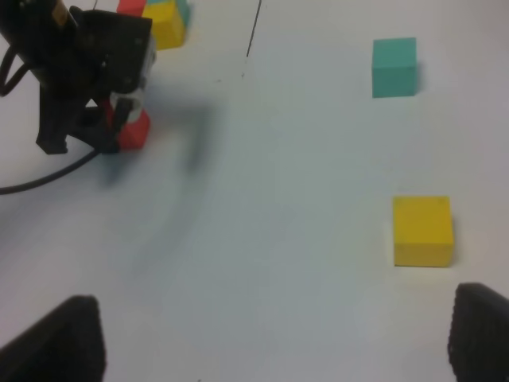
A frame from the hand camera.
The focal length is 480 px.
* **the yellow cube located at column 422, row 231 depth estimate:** 13.2 inches.
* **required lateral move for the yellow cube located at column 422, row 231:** Right.
